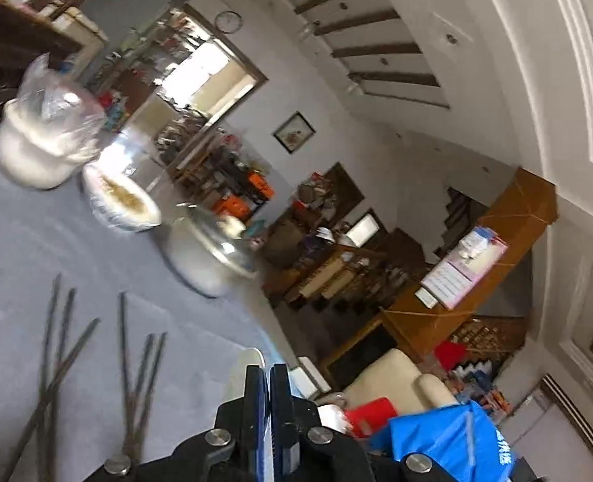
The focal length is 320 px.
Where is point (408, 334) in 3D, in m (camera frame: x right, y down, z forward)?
(0.842, 0.659, 2.182)

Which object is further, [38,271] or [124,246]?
[124,246]

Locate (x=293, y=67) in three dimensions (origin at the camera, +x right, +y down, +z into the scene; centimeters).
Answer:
(2.3, -273.6, 446.2)

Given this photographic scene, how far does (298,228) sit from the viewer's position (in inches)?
211.89

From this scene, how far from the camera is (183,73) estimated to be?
13.746 feet

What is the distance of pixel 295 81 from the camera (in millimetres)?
4584

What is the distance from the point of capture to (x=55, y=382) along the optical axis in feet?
0.63

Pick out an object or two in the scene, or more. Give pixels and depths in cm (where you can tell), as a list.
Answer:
- lidded metal pot (204, 257): 56.0 cm
- blue cloth (443, 444): 109.5 cm
- plastic-wrapped white pot (38, 148): 32.3 cm
- white spoon (236, 376)

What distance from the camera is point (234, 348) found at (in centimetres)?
53.6

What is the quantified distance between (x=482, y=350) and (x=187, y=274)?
4.18 metres

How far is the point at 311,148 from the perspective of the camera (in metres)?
5.18

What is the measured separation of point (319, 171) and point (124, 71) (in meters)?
3.51

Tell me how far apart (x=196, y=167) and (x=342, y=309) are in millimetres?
2842

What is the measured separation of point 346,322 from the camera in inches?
135.46

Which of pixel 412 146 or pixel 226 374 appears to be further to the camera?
pixel 412 146

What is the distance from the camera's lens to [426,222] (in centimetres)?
576.1

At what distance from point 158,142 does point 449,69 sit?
13.750ft

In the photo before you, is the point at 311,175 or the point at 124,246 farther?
the point at 311,175
